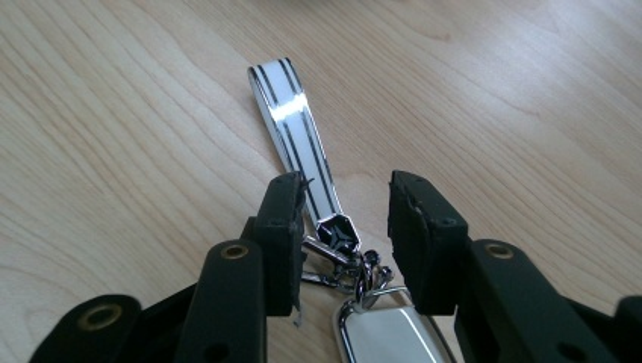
lens-to-white striped strap at [292, 120] distance - 5.3 inches
the surface at [330, 273] camera depth - 4.9 inches
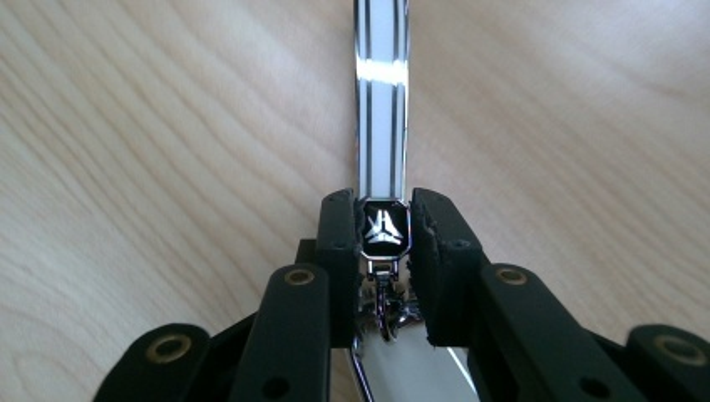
lens-to-striped silver strip at [382, 126] distance - 3.9 inches
the surface at [156, 355] camera depth - 2.2 inches
